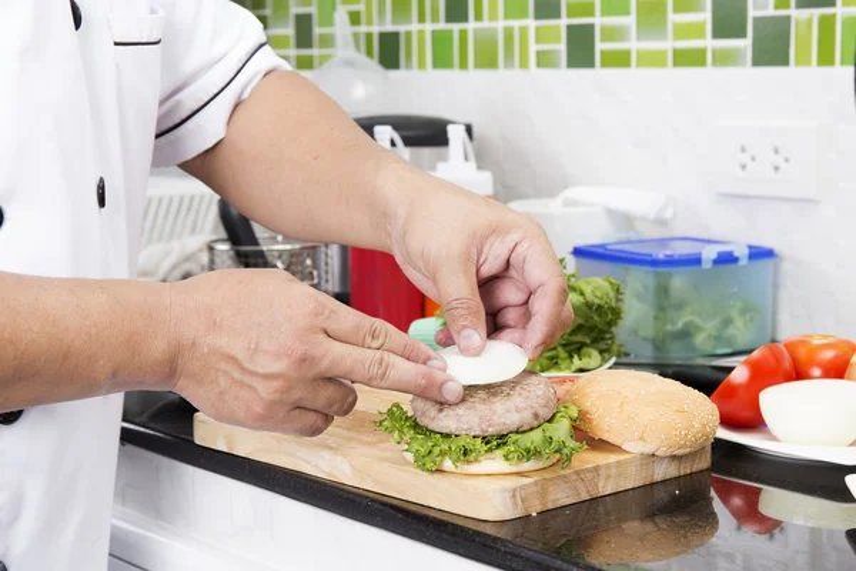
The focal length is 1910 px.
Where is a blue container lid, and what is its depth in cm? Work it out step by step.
Position in the image: (674, 253)
Endpoints: (572, 251), (775, 253)
Size in the image = sqrt((775 - 572)^2 + (253 - 251)^2) = 203 px
Real size ≈ 20.1 cm
Depth = focal length * real size / size in the image = 1910 * 20.1 / 203 = 189.1 cm
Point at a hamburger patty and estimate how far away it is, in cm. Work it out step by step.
Position in the image: (491, 407)
Endpoints: (417, 420), (555, 397)
Size in the image = sqrt((555 - 417)^2 + (420 - 397)^2) = 140 px
Real size ≈ 11.0 cm
Depth = focal length * real size / size in the image = 1910 * 11.0 / 140 = 150.1 cm
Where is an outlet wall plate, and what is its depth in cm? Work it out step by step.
Position in the image: (766, 159)
Endpoints: (712, 156), (818, 162)
Size in the image = sqrt((818 - 712)^2 + (162 - 156)^2) = 106 px
Real size ≈ 10.6 cm
Depth = focal length * real size / size in the image = 1910 * 10.6 / 106 = 191.0 cm
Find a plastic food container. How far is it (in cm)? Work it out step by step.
Position in the image: (688, 294)
Endpoints: (579, 274), (772, 310)
Size in the image = sqrt((772 - 579)^2 + (310 - 274)^2) = 196 px
Real size ≈ 19.5 cm
Depth = focal length * real size / size in the image = 1910 * 19.5 / 196 = 190.0 cm
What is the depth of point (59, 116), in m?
1.549
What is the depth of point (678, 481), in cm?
153.4
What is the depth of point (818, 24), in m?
1.871
